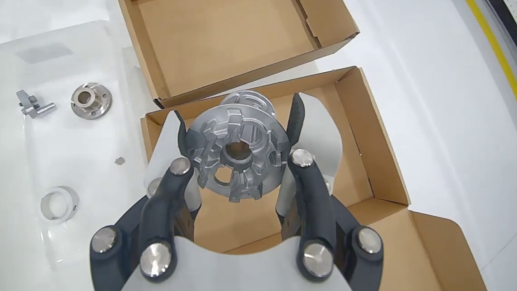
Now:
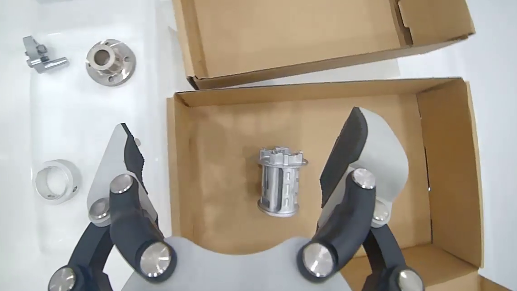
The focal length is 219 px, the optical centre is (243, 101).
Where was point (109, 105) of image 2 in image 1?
[94, 135]
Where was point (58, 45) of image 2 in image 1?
[45, 94]
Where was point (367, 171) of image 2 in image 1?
moved
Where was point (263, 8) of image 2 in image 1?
[207, 40]
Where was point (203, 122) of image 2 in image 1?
hidden
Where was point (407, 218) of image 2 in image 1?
[346, 179]
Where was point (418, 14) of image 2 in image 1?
[320, 25]
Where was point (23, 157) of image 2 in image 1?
[26, 190]
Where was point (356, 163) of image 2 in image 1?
moved
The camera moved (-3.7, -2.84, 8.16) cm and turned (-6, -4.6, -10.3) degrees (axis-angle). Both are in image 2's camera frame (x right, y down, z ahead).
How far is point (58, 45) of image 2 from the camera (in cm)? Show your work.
Same point in image 1: (45, 94)
Lens distortion: small
Without the rotation = (45, 94) rotated by (6, 4.6, 10.3) degrees = (78, 40)
Parallax in x = 78 − 58 = 20 px
Pixels from centre = 78 − 243 = -165 px
Depth = (focal length × move right − pixels from centre × move ahead) / parallax = (219 × (-3.7) − (-165) × 8.16) / 20 = (-810.3 − (-1346.4)) / 20 = 536.1 / 20 = 26.8 cm
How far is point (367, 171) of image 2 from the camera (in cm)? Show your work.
Same point in image 1: it moved, so can't triangulate
Depth ≈ 7.8 cm
